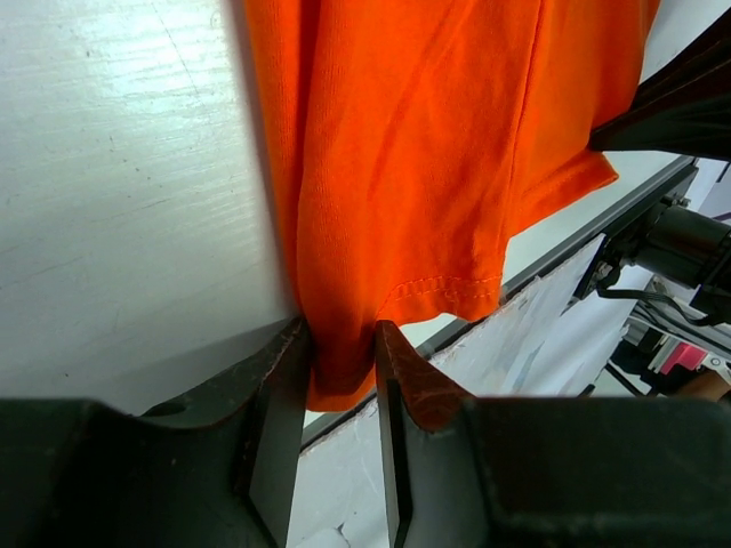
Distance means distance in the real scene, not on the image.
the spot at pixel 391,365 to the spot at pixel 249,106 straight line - 6.5cm
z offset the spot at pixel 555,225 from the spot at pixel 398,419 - 20.3cm
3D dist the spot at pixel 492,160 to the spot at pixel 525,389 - 42.0cm
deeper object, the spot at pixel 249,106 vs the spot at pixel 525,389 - the spot at pixel 525,389
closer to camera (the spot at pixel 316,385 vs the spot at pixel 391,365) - the spot at pixel 391,365
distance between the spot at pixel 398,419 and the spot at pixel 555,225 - 23.9cm
